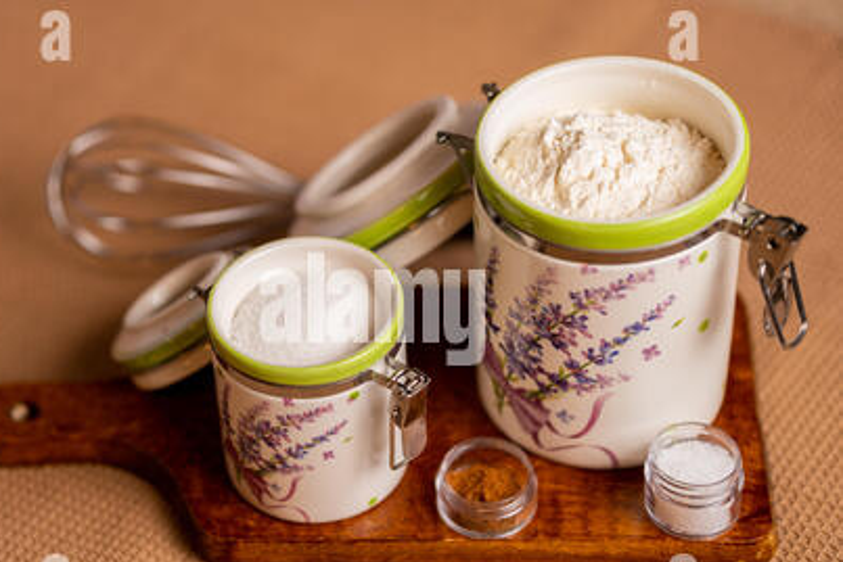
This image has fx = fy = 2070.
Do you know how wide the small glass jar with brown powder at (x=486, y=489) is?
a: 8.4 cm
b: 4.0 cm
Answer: b: 4.0 cm
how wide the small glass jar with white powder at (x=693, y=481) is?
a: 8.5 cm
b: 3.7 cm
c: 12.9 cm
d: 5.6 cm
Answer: b: 3.7 cm
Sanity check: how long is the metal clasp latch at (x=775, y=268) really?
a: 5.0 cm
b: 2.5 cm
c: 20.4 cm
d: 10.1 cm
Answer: a: 5.0 cm
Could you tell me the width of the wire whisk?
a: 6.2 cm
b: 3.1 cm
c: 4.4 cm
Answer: a: 6.2 cm
